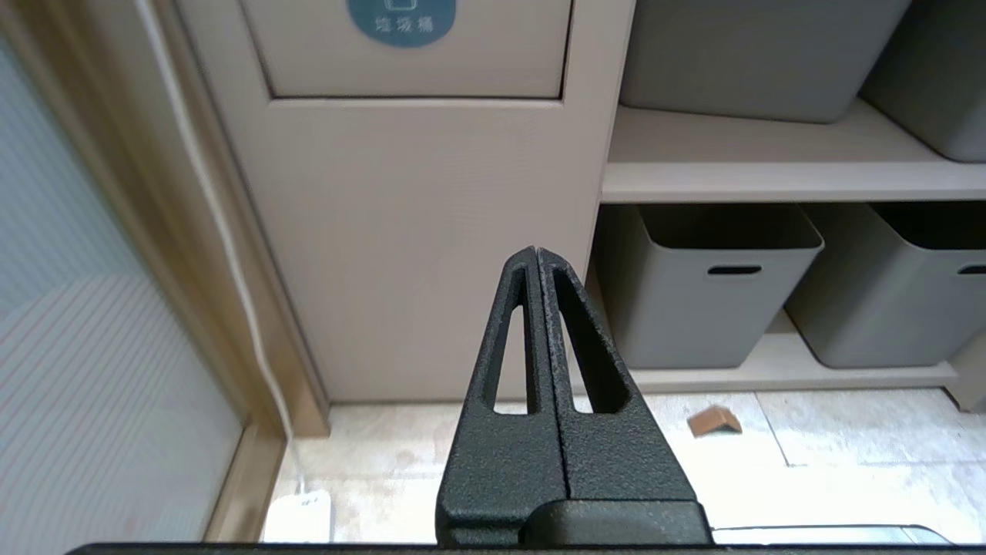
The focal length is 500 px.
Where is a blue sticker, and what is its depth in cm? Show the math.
Position in the image: (405, 24)
Opposite edges: (355, 23), (452, 23)
Size in the image = 452 - 355 = 97 px
True size ≈ 9.0 cm
Depth = focal length × true size / size in the image = 500 × 9.0 / 97 = 46.4 cm
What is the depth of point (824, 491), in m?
0.791
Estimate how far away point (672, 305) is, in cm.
78.0
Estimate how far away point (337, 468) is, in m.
0.808
